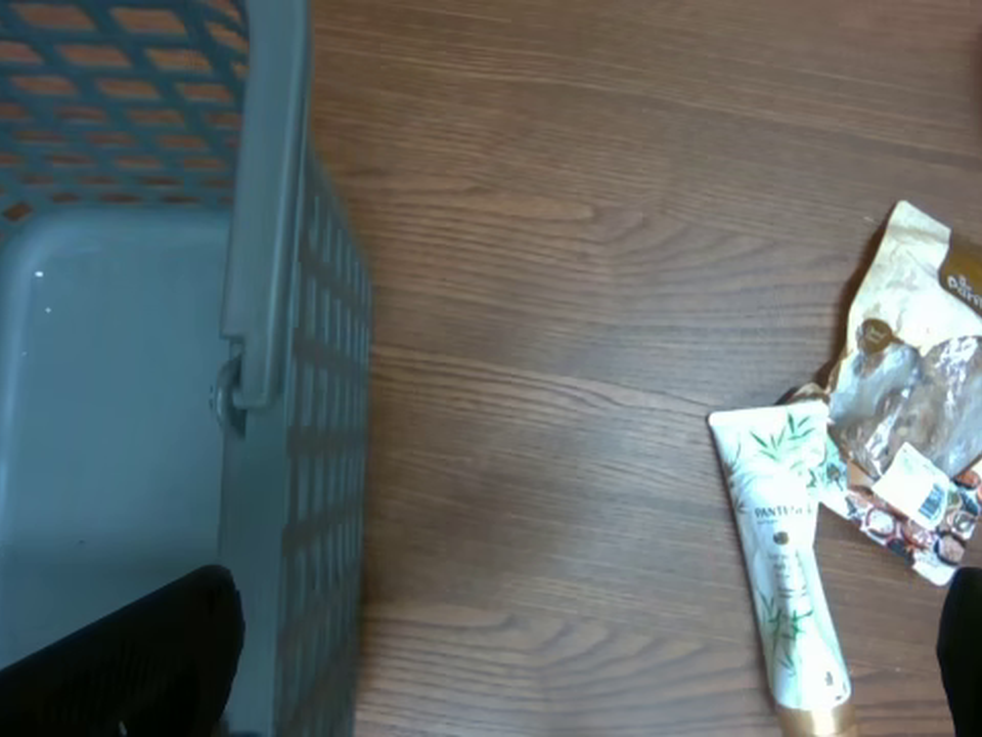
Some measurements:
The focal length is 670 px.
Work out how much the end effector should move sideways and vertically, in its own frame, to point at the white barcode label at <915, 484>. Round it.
Right 22 centimetres and down 19 centimetres.
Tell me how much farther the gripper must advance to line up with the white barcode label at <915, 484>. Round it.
Approximately 29 centimetres.
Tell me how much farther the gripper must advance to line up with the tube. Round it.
Approximately 29 centimetres.
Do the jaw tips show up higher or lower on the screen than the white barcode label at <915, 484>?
Lower.
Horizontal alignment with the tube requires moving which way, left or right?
Right.
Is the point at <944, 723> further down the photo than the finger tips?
Yes.
